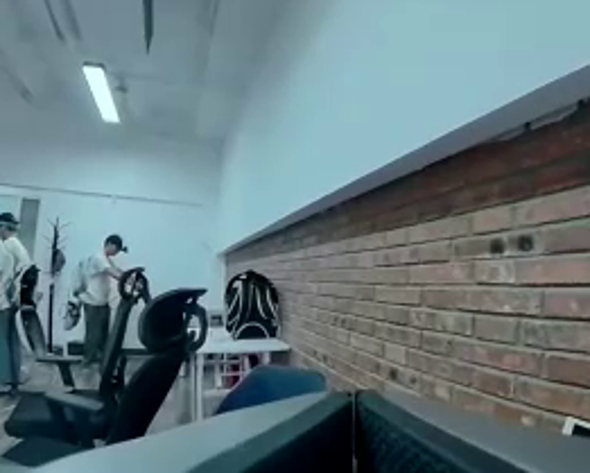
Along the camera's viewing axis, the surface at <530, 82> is 18 inches out.
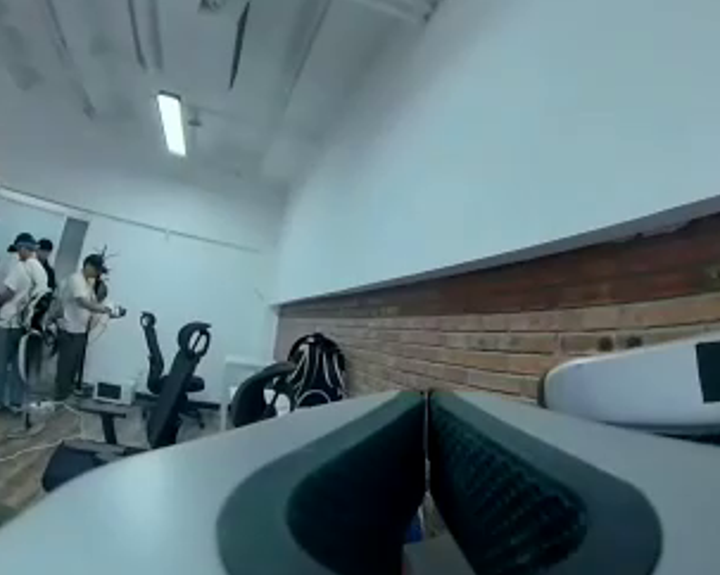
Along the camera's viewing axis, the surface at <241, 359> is 181 inches out.
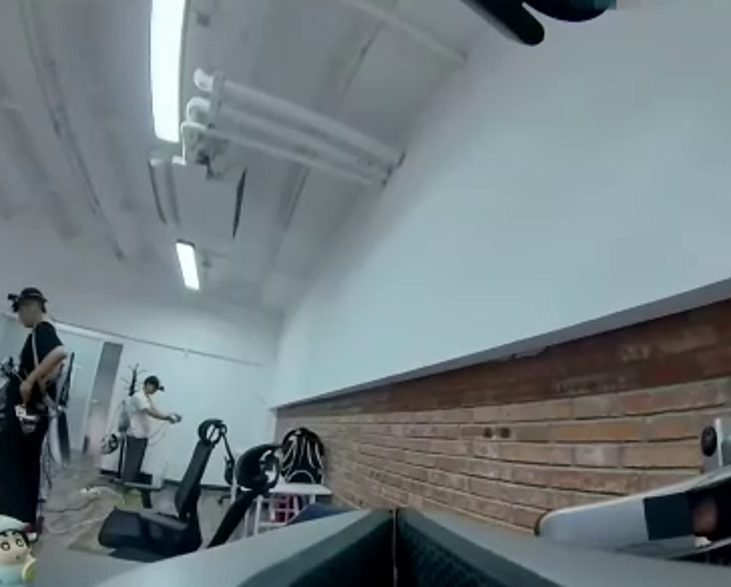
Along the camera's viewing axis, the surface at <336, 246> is 119 inches out.
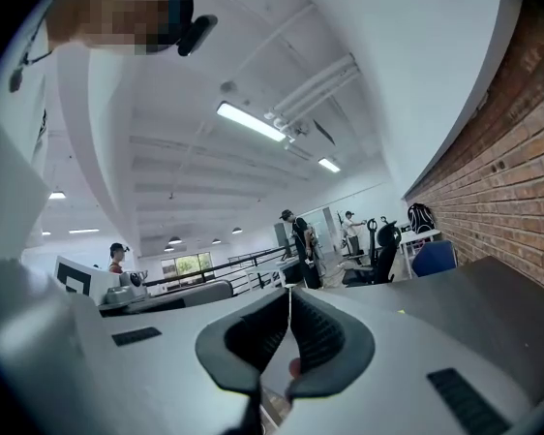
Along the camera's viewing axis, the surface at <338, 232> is 207 inches out.
